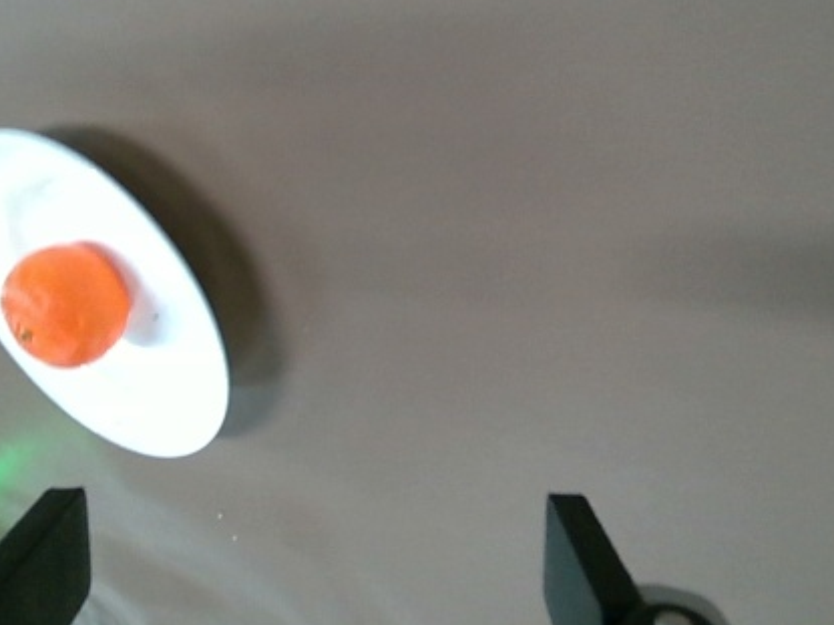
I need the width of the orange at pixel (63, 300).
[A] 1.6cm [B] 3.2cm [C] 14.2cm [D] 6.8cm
D
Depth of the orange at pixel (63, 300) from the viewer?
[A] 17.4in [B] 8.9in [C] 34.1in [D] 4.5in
A
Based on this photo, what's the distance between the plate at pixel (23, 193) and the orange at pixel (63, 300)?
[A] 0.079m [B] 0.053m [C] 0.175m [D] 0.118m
A
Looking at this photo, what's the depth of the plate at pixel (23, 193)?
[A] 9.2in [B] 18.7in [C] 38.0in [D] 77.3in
B
